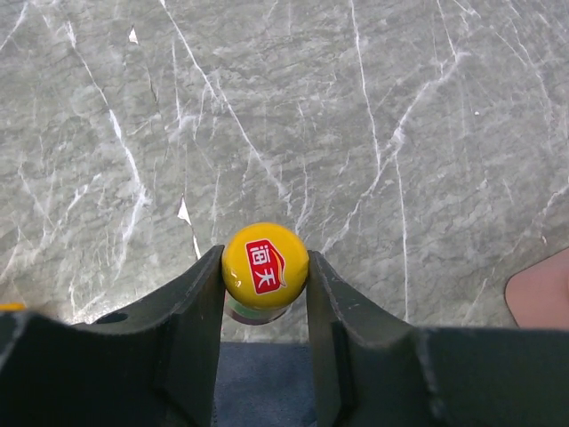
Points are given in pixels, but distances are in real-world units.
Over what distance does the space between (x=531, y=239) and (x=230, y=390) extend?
33.0cm

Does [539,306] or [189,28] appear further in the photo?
[189,28]

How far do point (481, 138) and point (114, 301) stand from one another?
1.322ft

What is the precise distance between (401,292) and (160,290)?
0.275m

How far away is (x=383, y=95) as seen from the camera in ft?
1.234

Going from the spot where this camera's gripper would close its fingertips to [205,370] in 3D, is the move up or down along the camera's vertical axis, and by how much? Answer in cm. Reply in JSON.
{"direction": "down", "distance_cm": 2.8}

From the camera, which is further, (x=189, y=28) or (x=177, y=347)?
(x=189, y=28)

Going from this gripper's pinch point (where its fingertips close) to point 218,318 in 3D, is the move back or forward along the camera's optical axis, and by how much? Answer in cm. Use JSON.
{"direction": "back", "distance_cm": 3.2}

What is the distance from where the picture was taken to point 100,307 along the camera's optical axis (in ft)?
0.949

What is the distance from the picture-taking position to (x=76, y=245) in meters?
0.299

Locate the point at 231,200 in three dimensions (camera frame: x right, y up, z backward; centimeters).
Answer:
(-4.8, 1.4, -32.6)

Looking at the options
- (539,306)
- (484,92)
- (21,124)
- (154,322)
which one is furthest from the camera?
(484,92)

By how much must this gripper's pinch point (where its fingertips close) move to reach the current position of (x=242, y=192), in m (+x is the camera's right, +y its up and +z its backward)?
(-0.033, 0.039, -0.180)

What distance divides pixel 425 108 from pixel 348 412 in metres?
0.378

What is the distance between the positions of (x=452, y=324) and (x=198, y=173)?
10.95 inches

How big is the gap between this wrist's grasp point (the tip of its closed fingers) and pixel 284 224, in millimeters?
178

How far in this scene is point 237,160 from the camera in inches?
13.25

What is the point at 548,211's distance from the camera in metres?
0.368

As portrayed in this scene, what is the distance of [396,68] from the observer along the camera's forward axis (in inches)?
15.27

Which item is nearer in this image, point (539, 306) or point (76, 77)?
point (539, 306)

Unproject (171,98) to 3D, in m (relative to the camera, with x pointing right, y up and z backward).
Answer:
(-0.111, 0.116, -0.344)

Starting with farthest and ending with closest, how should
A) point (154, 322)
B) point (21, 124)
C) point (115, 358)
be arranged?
point (21, 124)
point (154, 322)
point (115, 358)

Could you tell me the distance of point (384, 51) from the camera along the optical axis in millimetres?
391

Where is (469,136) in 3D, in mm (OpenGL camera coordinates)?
(204, 87, -378)

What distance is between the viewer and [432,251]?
339mm

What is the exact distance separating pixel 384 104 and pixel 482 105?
118 millimetres

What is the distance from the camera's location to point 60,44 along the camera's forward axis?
0.343 metres
